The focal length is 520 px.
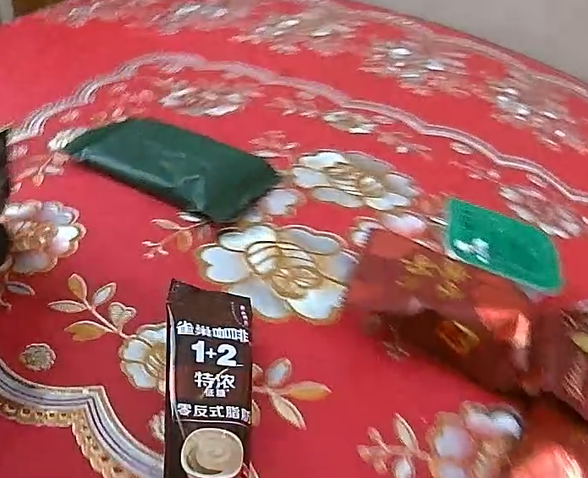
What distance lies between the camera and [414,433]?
0.150m

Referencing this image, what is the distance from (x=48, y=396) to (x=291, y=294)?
9.1cm

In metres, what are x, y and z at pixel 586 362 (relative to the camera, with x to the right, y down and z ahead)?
(0.105, 0.036, 0.161)

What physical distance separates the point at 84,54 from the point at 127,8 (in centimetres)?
15.1

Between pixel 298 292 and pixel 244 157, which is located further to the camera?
pixel 244 157

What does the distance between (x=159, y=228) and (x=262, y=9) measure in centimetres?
37.2

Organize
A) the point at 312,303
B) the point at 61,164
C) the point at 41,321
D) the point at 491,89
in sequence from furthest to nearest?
the point at 491,89
the point at 61,164
the point at 312,303
the point at 41,321

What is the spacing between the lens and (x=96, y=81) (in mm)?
324

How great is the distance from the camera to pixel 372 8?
563mm

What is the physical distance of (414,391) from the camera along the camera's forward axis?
0.534 ft

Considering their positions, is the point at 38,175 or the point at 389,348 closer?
the point at 389,348

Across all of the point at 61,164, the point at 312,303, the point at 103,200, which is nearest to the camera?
the point at 312,303

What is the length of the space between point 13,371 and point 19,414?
0.017 meters

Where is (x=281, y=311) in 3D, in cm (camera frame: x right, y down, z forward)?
(-0.4, 2.5, 18.1)

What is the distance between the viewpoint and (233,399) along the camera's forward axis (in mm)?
131

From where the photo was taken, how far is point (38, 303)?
16.8cm

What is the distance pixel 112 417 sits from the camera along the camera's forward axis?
139 millimetres

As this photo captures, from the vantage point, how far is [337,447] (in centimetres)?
14.3

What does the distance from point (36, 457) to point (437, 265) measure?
0.148 metres

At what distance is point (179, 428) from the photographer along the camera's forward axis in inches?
4.76

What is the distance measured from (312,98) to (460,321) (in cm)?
20.3

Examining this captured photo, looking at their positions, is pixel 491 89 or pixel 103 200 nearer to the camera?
pixel 103 200

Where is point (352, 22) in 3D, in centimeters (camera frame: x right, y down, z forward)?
(6.5, -22.1, 49.6)
